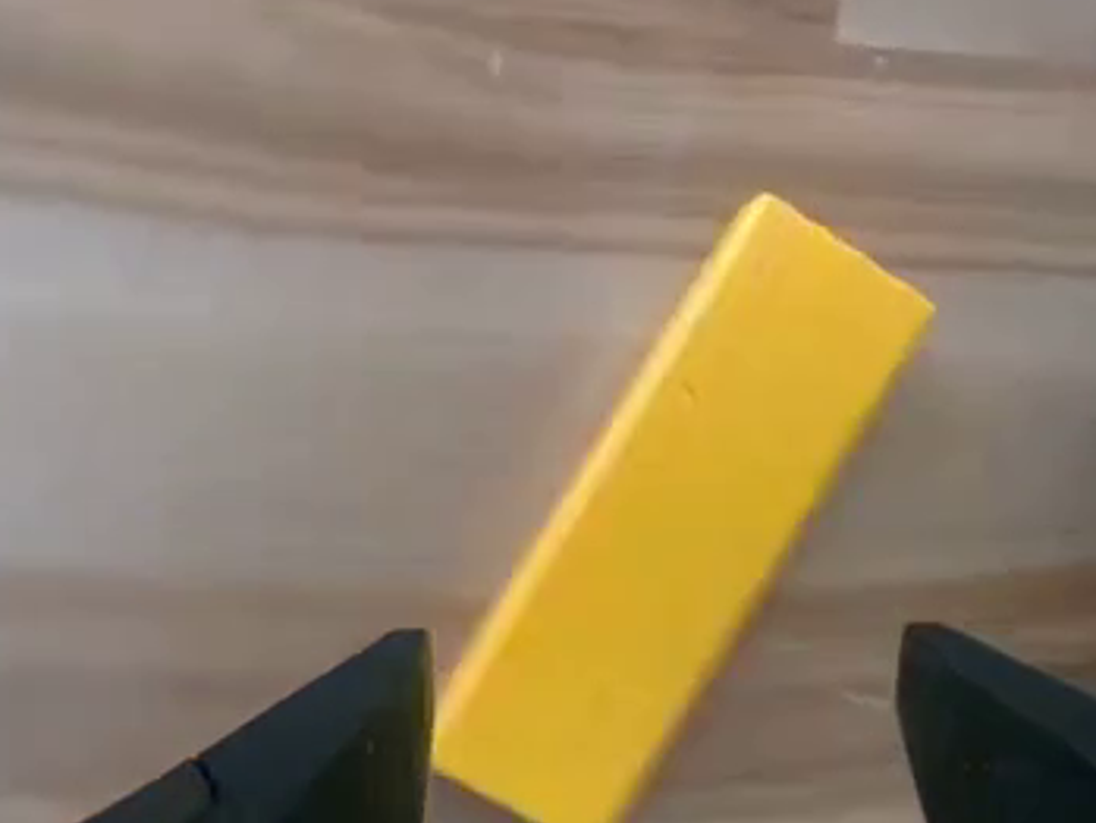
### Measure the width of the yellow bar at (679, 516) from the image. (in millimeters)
Looks like 31 mm.

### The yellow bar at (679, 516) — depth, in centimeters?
About 13.8 cm from the camera.

